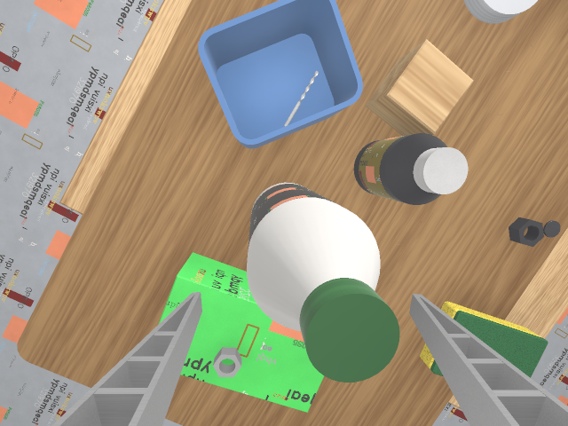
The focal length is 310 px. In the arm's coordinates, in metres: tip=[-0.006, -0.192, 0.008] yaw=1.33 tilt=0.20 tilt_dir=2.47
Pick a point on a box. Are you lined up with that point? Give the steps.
Box: pixel (245, 331)
Spot straight below the gripper: (290, 258)
Error right in the picture ≈ -0.029 m
Error up in the picture ≈ -0.080 m
Picture right, in the arm's axes = (cos(yaw), sin(yaw)) = (cos(1.33), sin(1.33)) = (0.238, 0.971)
Picture up, in the arm's axes = (-sin(yaw), cos(yaw)) = (-0.971, 0.238)
Move = error right · picture right + error up · picture up = -0.029 · (0.238, 0.971) + (-0.080) · (-0.971, 0.238) = (0.071, -0.047) m
Target = tip + move = (-0.006, -0.192) + (0.071, -0.047) = (0.065, -0.239) m
Length of the move = √(0.071² + (-0.047)²) = 0.085 m
Lined up (within 0.02 m)? 0.085 ≥ 0.02, so no
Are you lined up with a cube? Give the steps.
Cube: pixel (420, 91)
Spot straight below the gripper: (290, 258)
Error right in the picture ≈ 0.110 m
Error up in the picture ≈ 0.110 m
Picture right, in the arm's axes = (cos(yaw), sin(yaw)) = (cos(1.33), sin(1.33)) = (0.238, 0.971)
Picture up, in the arm's axes = (-sin(yaw), cos(yaw)) = (-0.971, 0.238)
Move = error right · picture right + error up · picture up = 0.110 · (0.238, 0.971) + 0.110 · (-0.971, 0.238) = (-0.081, 0.133) m
Target = tip + move = (-0.006, -0.192) + (-0.081, 0.133) = (-0.087, -0.059) m
Length of the move = √((-0.081)² + 0.133²) = 0.156 m
Lined up (within 0.02 m)? 0.156 ≥ 0.02, so no
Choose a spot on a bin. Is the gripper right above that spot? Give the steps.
Bin: pixel (280, 68)
Spot straight below the gripper: (290, 258)
Error right in the picture ≈ 0.003 m
Error up in the picture ≈ 0.137 m
Picture right, in the arm's axes = (cos(yaw), sin(yaw)) = (cos(1.33), sin(1.33)) = (0.238, 0.971)
Picture up, in the arm's axes = (-sin(yaw), cos(yaw)) = (-0.971, 0.238)
Move = error right · picture right + error up · picture up = 0.003 · (0.238, 0.971) + 0.137 · (-0.971, 0.238) = (-0.132, 0.036) m
Target = tip + move = (-0.006, -0.192) + (-0.132, 0.036) = (-0.138, -0.156) m
Length of the move = √((-0.132)² + 0.036²) = 0.137 m
Lined up (within 0.02 m)? 0.137 ≥ 0.02, so no
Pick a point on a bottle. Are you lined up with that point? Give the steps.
Bottle: pixel (311, 258)
Spot straight below the gripper: (290, 258)
Error right in the picture ≈ 0.002 m
Error up in the picture ≈ 0.017 m
Picture right, in the arm's axes = (cos(yaw), sin(yaw)) = (cos(1.33), sin(1.33)) = (0.238, 0.971)
Picture up, in the arm's axes = (-sin(yaw), cos(yaw)) = (-0.971, 0.238)
Move = error right · picture right + error up · picture up = 0.002 · (0.238, 0.971) + 0.017 · (-0.971, 0.238) = (-0.016, 0.006) m
Target = tip + move = (-0.006, -0.192) + (-0.016, 0.006) = (-0.022, -0.186) m
Length of the move = √((-0.016)² + 0.006²) = 0.017 m
Lined up (within 0.02 m)? 0.017 < 0.02, so yes
